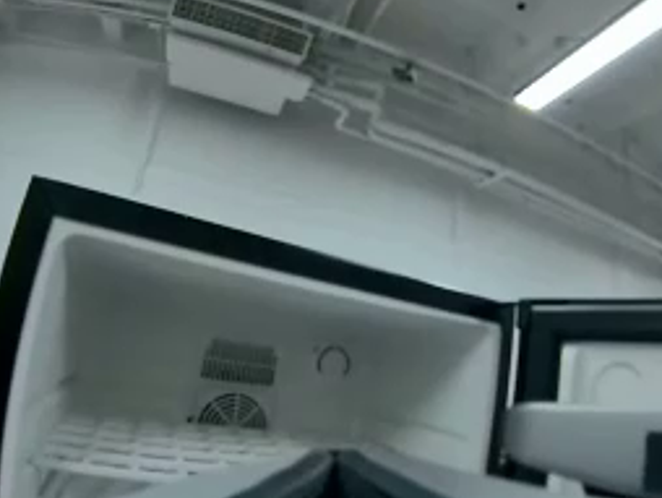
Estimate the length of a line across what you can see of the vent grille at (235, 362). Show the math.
Physical size ≈ 8.4 cm
Endpoints: (205, 359), (275, 366)
Apparent size = √((275 - 205)² + (366 - 359)²) = 70 px
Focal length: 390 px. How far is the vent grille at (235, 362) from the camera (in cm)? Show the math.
Depth = focal length · physical size / apparent size = 390 · 8.4 / 70 = 46.8 cm
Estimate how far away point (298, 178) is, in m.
2.980
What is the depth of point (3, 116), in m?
2.420
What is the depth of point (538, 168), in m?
3.313
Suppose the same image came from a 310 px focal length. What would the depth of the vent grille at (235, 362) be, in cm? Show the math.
Depth = focal length · physical size / apparent size = 310 · 8.4 / 70 = 37.2 cm
